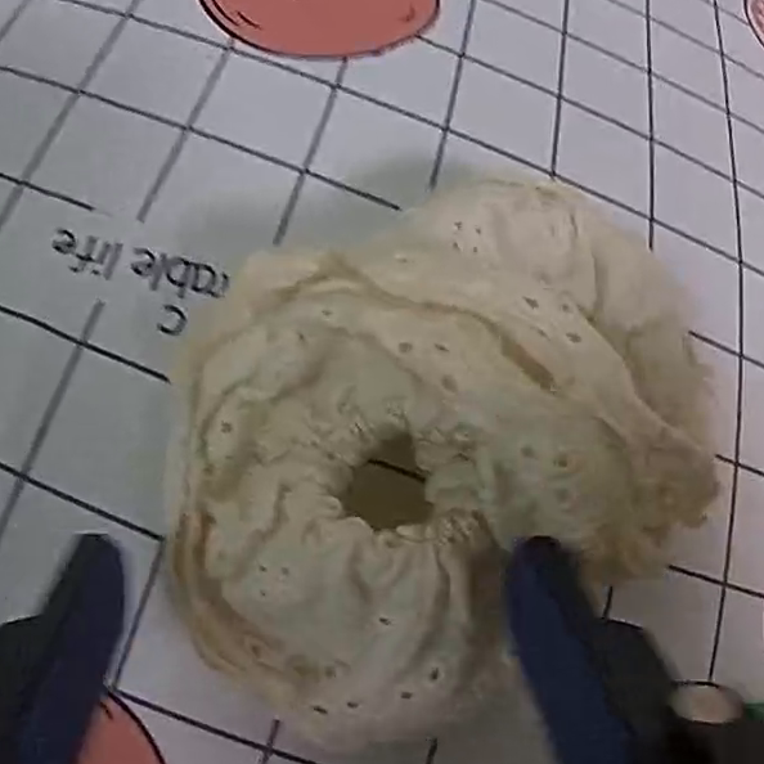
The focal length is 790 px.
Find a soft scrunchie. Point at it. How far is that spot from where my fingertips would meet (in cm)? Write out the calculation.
Where the fingertips would meet: pixel (310, 556), depth: about 13.1 cm
Soft scrunchie: pixel (503, 338), depth: about 11.1 cm
Ahead = object depth - fingertip depth = 11.1 - 13.1 = -2.0 cm
Right of the fingertips: about 2.8 cm
Down from the fingertips: about -3.6 cm
Total distance = sqrt(ahead^2 + right^2 + down^2) = sqrt((-2.0)^2 + 2.8^2 + (-3.6)^2) = 5.0 cm
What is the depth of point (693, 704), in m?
0.074
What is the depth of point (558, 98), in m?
0.202
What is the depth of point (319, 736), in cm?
11.5
